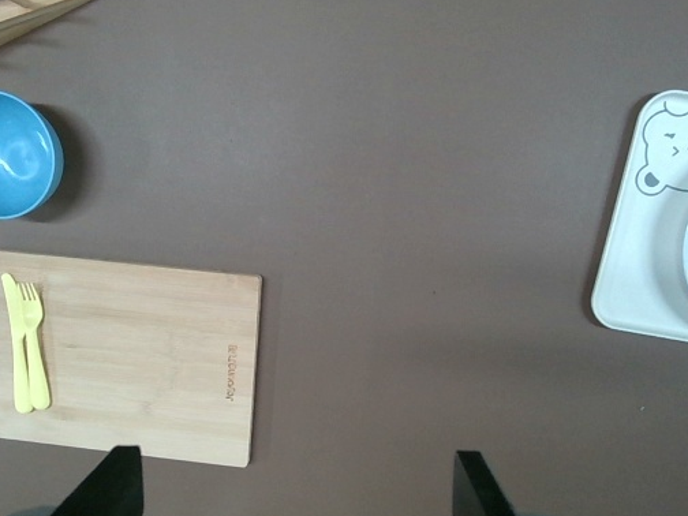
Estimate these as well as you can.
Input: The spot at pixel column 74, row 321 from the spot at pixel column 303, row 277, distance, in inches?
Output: 11.0 inches
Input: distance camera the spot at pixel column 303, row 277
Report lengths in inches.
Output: 24.4 inches
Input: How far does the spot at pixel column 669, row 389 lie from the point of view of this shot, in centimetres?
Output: 62.6 centimetres
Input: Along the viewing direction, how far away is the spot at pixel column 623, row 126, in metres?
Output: 0.594 metres
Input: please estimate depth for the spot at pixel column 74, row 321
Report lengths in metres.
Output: 0.620 metres
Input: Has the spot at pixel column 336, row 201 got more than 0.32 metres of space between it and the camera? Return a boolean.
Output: True
